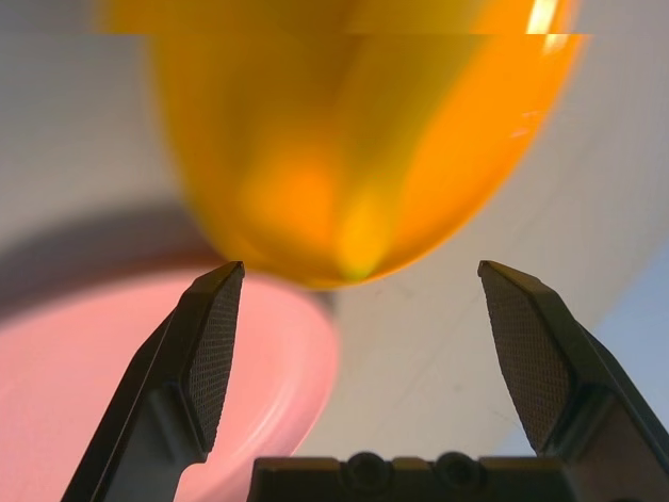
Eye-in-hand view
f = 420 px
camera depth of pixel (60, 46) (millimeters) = 109
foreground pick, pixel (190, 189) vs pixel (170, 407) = pixel (170, 407)
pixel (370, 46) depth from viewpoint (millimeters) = 159
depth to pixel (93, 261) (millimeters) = 144
